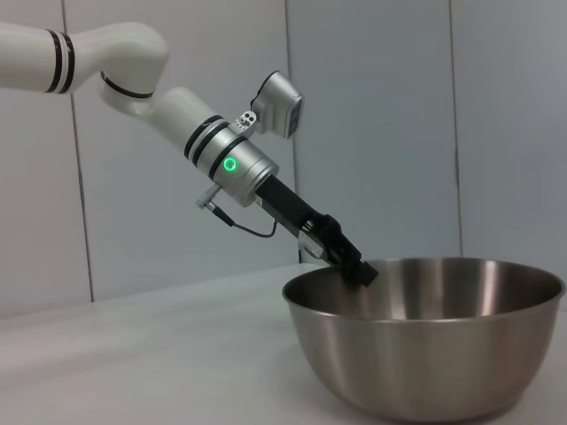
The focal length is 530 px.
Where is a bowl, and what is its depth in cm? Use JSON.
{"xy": [444, 340], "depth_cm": 35.5}
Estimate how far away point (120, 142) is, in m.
0.865
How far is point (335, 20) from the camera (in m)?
0.914
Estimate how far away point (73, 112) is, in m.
0.823
